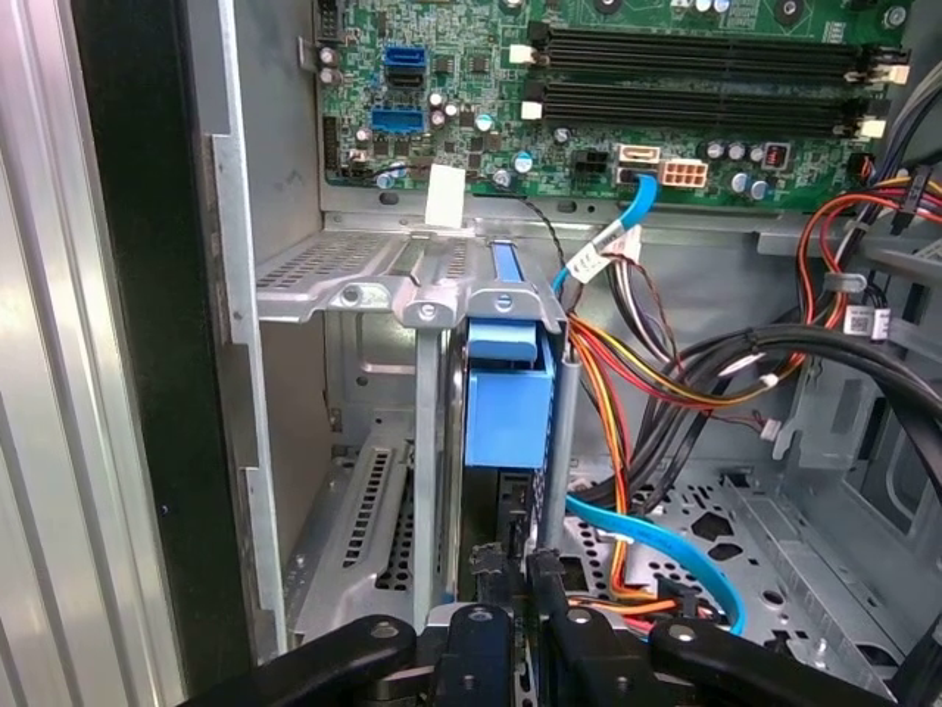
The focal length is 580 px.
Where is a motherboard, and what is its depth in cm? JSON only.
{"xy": [746, 102], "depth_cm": 25.2}
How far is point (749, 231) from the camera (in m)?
0.29
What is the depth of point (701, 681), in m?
0.10
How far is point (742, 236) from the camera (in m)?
0.29
